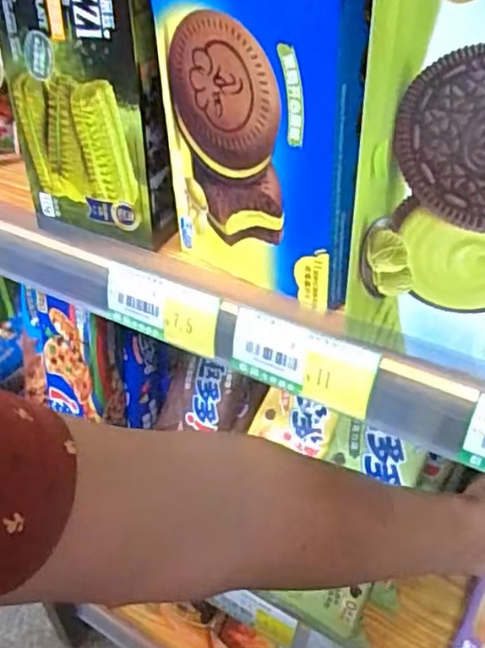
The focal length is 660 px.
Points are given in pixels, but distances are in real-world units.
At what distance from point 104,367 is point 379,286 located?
0.298m

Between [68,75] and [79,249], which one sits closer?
[68,75]

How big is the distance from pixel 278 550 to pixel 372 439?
0.603ft

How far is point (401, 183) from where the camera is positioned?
26.4 cm

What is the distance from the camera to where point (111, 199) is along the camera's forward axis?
0.381 metres

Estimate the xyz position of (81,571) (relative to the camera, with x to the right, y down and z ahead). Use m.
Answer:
(-0.073, 0.112, 0.285)

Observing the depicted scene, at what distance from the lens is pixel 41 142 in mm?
381

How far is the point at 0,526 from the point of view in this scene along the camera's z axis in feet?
0.743

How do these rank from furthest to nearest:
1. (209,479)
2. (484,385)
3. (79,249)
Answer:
(79,249) > (209,479) > (484,385)

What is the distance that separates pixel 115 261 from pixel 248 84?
0.142 meters

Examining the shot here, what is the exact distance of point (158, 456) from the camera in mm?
320

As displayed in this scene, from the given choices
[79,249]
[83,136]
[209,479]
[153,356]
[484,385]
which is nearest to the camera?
[484,385]

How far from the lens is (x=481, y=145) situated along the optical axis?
241mm

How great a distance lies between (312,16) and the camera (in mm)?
260

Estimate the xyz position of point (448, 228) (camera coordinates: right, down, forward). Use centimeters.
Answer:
(8.0, -3.6, 26.6)

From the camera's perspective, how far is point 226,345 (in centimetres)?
36.4

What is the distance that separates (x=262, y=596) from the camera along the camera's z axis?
53.1cm

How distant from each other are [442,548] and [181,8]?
34.8 centimetres

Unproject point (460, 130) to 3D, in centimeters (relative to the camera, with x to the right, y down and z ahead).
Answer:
(7.6, -6.7, 24.2)

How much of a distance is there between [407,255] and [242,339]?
0.353ft

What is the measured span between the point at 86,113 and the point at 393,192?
17.9cm

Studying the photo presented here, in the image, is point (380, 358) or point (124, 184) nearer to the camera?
point (380, 358)

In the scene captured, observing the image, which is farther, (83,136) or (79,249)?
(79,249)
